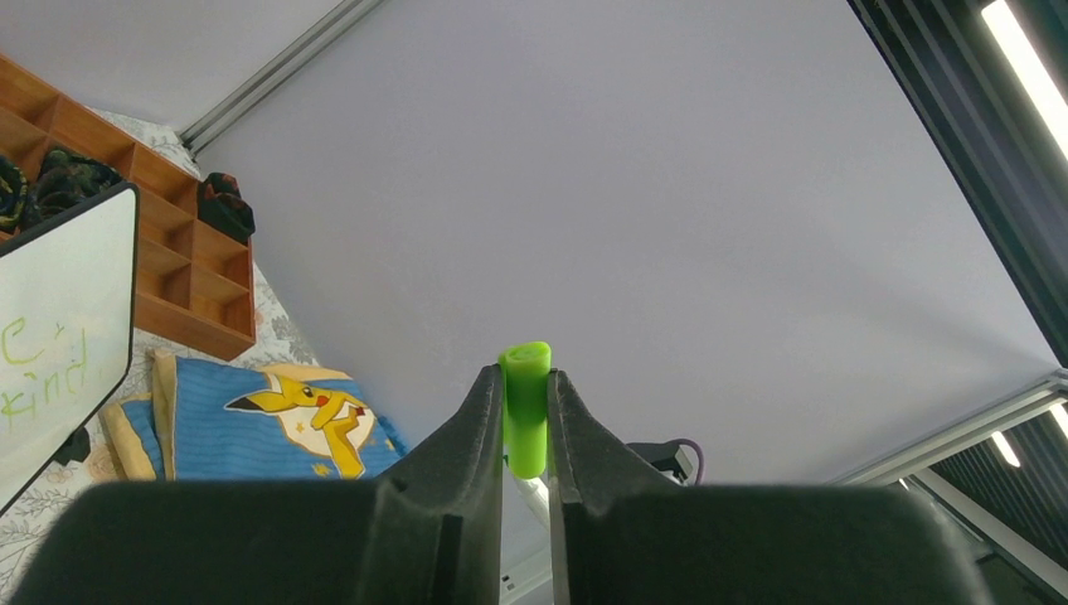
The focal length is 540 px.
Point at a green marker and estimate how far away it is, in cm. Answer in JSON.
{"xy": [524, 362], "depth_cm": 13.4}
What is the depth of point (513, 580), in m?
0.912
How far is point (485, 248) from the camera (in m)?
0.873
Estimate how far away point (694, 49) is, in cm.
77.9
